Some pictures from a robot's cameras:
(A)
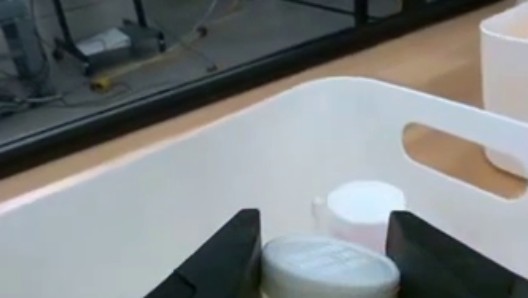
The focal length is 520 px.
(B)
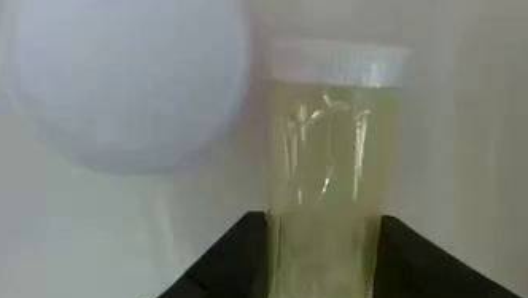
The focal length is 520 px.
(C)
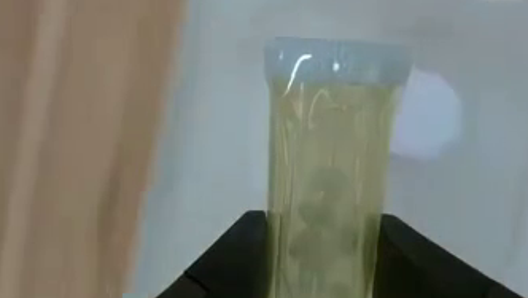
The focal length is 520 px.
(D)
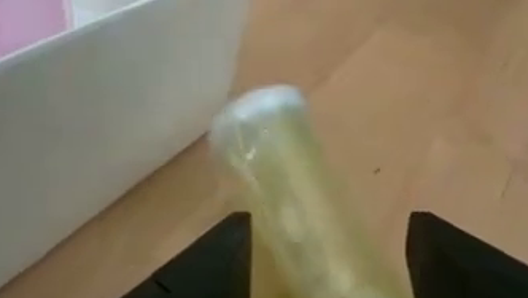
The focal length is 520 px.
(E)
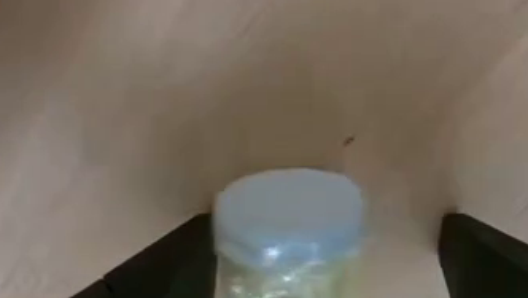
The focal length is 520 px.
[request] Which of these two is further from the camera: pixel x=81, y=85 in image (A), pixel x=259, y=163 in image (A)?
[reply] pixel x=81, y=85 in image (A)
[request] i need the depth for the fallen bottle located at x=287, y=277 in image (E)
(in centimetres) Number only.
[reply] 10.1
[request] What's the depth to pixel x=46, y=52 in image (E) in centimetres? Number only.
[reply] 9.9
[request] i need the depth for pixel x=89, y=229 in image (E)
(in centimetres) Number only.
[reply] 11.0
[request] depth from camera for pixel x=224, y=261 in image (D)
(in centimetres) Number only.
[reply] 8.1
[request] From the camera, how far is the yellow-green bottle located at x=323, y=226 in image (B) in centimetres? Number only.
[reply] 9.9
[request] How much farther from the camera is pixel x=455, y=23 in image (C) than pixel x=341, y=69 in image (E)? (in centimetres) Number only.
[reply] 11.7
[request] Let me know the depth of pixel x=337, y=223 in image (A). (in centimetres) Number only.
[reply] 12.9
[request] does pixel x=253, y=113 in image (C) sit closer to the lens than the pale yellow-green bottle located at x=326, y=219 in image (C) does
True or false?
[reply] False.
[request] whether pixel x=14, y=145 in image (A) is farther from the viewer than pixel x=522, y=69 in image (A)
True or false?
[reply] True.
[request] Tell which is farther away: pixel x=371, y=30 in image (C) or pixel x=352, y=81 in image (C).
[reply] pixel x=371, y=30 in image (C)
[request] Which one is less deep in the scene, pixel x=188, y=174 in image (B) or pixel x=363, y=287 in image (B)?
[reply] pixel x=363, y=287 in image (B)
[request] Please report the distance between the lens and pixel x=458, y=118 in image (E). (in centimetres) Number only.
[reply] 9.8
